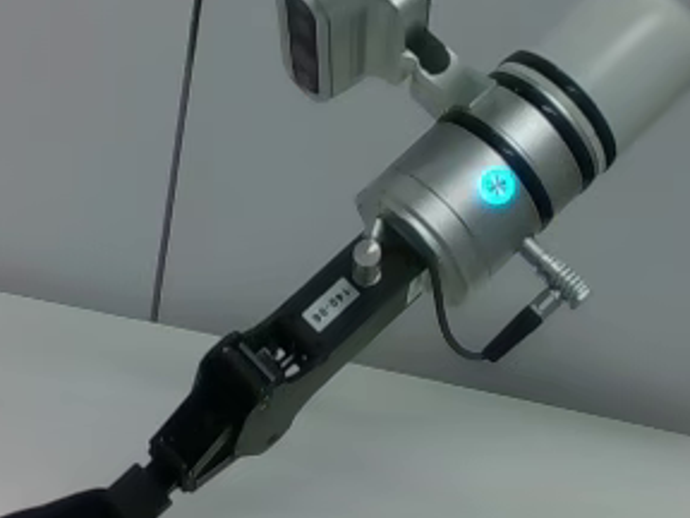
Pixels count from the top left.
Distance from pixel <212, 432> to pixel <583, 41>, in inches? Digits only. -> 7.9
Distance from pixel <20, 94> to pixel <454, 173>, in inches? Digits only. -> 16.4
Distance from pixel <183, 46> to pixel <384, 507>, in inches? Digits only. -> 12.8
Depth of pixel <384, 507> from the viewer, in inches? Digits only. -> 26.1
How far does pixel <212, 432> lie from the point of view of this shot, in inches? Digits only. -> 20.9
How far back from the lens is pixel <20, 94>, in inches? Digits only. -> 34.2
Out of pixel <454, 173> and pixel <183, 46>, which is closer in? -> pixel <454, 173>
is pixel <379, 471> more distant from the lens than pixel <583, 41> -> yep
